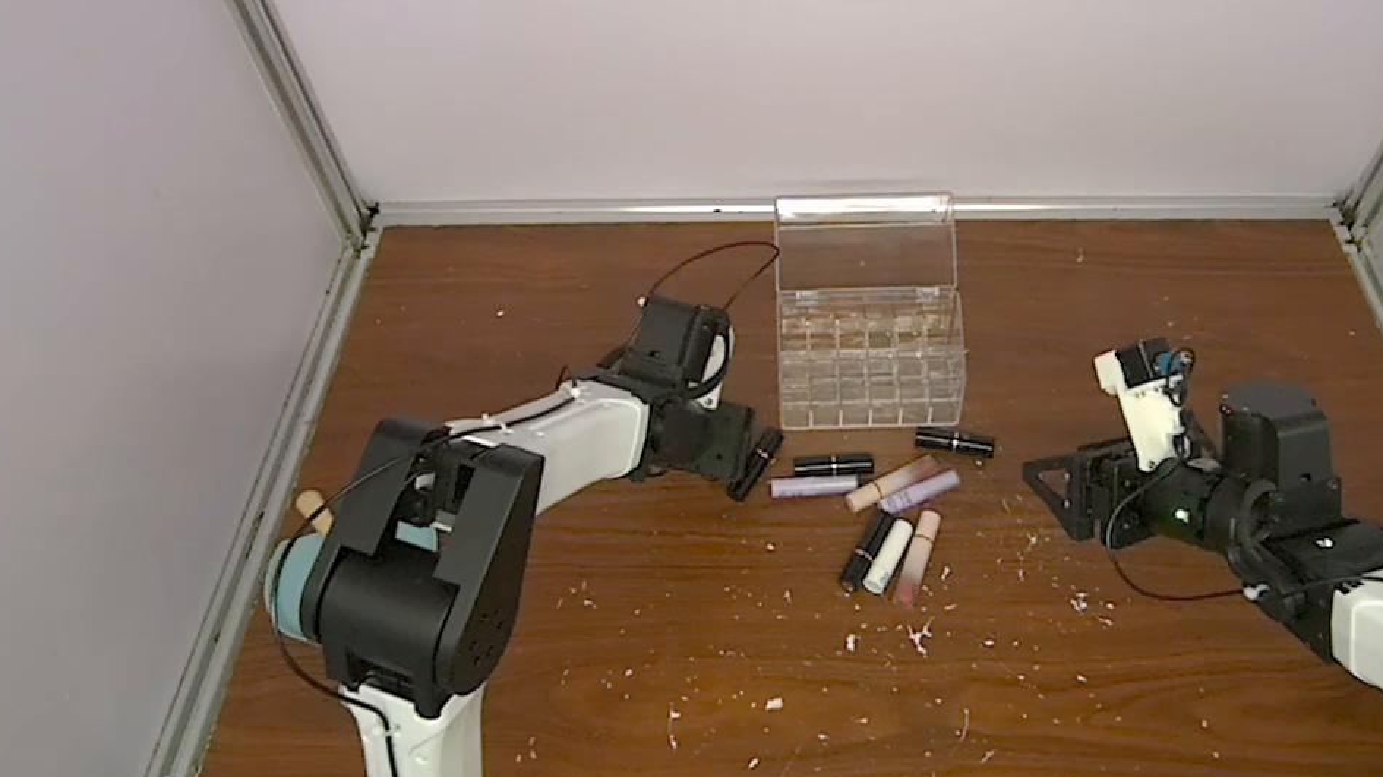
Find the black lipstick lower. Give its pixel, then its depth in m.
(877, 523), 0.970 m
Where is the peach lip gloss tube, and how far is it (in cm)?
(864, 496), 98.2 cm
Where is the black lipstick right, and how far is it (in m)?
(928, 435), 1.032 m
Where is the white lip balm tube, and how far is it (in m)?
(893, 542), 0.954 m
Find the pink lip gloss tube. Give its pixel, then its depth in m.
(921, 552), 0.945 m
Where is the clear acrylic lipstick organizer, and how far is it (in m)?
(870, 312), 1.080 m
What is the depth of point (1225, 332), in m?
1.13
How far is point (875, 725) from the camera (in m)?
0.86
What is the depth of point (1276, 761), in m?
0.84
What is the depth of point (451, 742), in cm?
58.6
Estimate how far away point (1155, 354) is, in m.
0.76
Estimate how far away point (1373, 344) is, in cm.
115.1
